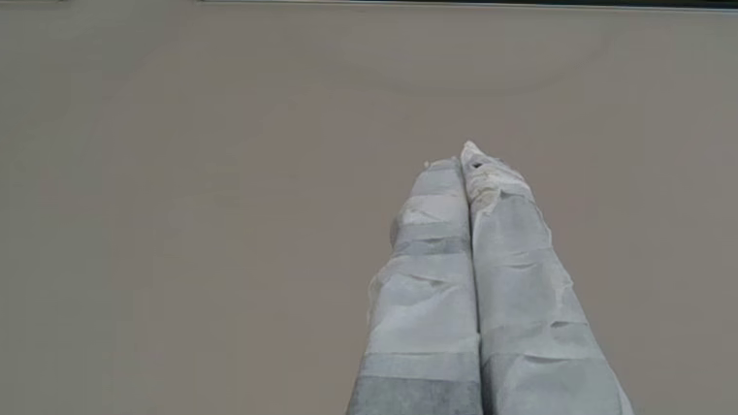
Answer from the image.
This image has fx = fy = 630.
Input: what is distance of the spot at pixel <338, 389> to the camera
Use a full sentence.
Output: The spot at pixel <338, 389> is at a depth of 22.7 centimetres.
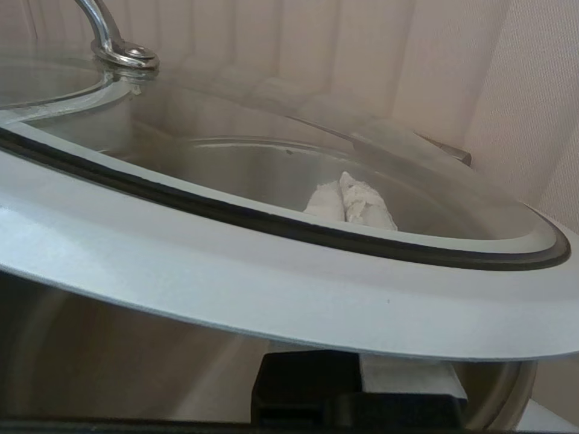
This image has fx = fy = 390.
Input: what is distance of the spot at pixel <512, 173> to the camera
Use a full sentence.
Output: The spot at pixel <512, 173> is at a depth of 31.4 centimetres.
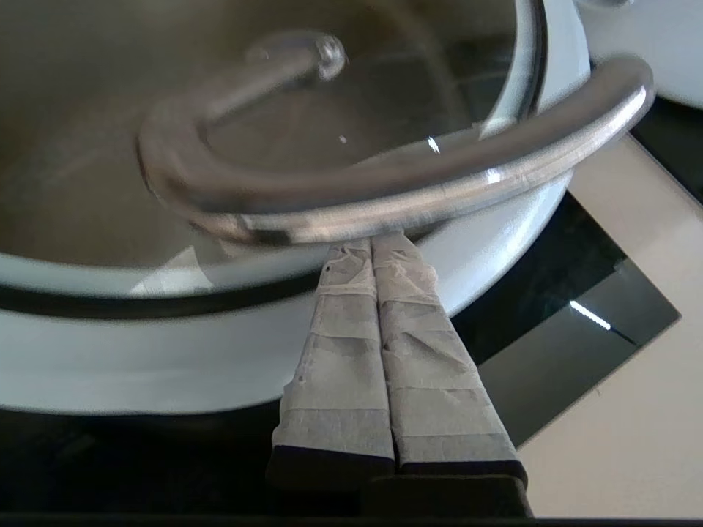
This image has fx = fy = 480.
Input: what is distance of the spot at pixel <701, 361> to the camera
Use a full sentence.
Output: The spot at pixel <701, 361> is at a depth of 30.1 centimetres.
